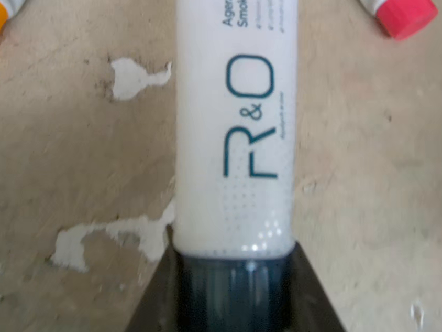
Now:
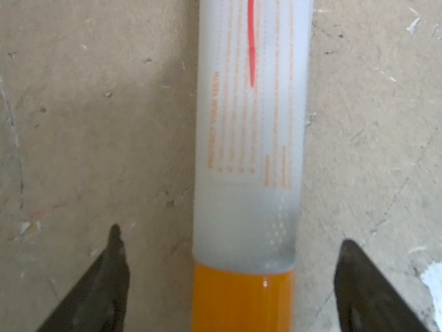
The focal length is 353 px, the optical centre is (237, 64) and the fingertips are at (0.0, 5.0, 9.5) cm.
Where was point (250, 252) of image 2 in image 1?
out of view
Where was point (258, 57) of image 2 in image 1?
out of view
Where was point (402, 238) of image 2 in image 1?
[106, 39]
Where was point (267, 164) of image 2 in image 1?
out of view
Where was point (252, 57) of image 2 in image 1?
out of view
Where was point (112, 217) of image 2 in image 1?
out of view
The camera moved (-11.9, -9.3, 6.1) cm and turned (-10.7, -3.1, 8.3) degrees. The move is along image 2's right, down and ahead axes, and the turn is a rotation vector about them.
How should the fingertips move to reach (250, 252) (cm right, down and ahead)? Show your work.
Same point in image 1: out of view, so can't triangulate
Depth ≈ 8.9 cm
Right of the camera ≈ 0.3 cm
Down from the camera ≈ 4.5 cm
From the fingertips = (right, down, depth) - fingertips = (0.3, 4.5, 8.9) - (0.0, 5.0, 9.5) = (0.3, -0.5, -0.6) cm
Would closing now pinch that exact spot? yes
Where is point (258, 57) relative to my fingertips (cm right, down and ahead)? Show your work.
Same point in image 1: out of view, so can't triangulate
Depth ≈ 10.6 cm
Right of the camera = (x - centre x) · depth / focal length = (258 - 237) · 10.6 / 353 = 0.6 cm
Down from the camera = (y - centre y) · depth / focal length = (57 - 64) · 10.6 / 353 = -0.2 cm
From the fingertips = (right, down, depth) - fingertips = (0.6, -0.2, 10.6) - (0.0, 5.0, 9.5) = (0.6, -5.2, 1.1) cm
Would closing now pinch that exact spot? no
